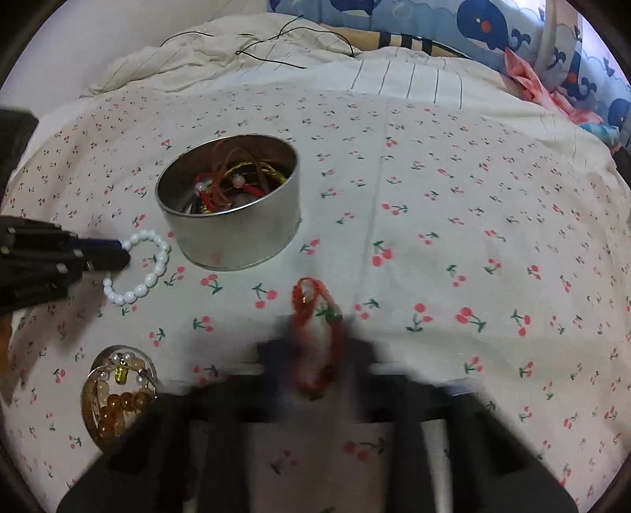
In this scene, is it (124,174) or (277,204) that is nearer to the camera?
(277,204)

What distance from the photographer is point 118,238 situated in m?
0.154

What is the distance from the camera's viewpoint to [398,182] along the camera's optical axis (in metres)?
0.185

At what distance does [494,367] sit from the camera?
96mm

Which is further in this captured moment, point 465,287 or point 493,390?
point 465,287

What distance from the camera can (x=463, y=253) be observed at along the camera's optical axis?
136 mm

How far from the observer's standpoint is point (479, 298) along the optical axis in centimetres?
11.5

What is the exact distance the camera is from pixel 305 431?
9.1 cm

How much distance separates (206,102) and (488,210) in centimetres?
45.7

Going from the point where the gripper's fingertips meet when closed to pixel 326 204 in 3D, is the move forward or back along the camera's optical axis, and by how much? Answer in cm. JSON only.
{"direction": "forward", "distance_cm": 4.4}

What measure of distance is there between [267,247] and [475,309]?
12.5 cm

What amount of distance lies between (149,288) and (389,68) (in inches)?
22.05

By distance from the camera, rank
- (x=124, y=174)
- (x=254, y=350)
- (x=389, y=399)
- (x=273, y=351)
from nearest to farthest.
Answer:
(x=389, y=399), (x=273, y=351), (x=254, y=350), (x=124, y=174)

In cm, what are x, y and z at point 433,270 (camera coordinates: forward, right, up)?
(13.1, 6.8, -0.3)

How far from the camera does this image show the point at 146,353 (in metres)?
0.108

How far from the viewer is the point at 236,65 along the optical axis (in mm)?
497

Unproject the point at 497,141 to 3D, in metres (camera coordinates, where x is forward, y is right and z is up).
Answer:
(0.232, 0.246, 0.168)

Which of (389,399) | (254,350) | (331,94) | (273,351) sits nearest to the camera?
(389,399)

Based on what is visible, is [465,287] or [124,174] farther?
[124,174]

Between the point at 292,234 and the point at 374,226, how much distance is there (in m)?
0.054

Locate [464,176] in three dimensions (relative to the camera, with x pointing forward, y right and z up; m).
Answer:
(0.193, 0.143, 0.086)

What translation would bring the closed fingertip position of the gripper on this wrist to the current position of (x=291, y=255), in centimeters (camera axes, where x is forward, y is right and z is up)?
(1.9, -1.7, 4.2)

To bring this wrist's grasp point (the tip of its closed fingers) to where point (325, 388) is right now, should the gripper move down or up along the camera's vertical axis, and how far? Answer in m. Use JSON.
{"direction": "down", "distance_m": 0.020}

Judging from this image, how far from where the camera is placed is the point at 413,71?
363mm

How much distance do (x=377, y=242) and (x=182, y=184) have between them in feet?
0.477

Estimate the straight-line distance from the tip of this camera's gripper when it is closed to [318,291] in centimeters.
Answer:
2.2
